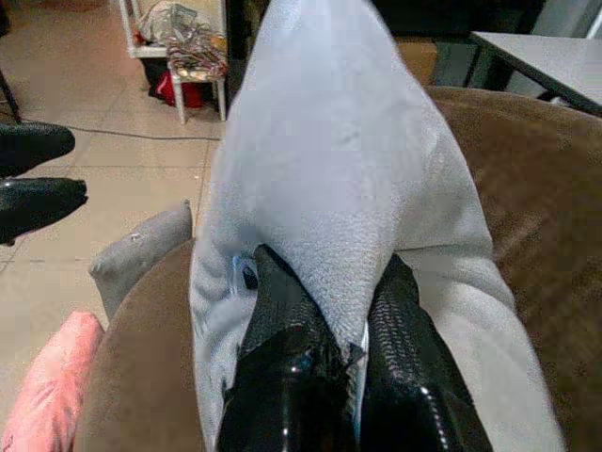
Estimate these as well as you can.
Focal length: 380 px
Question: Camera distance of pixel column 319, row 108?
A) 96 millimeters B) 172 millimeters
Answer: A

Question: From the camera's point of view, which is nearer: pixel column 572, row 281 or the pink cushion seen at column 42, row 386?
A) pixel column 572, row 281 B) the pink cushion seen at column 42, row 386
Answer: A

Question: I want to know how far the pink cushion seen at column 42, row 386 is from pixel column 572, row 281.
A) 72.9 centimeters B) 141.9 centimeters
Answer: A

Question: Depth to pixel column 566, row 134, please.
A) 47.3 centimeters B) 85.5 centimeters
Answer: A

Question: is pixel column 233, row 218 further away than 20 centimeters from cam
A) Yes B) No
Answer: B

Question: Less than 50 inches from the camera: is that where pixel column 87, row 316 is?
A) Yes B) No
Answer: A

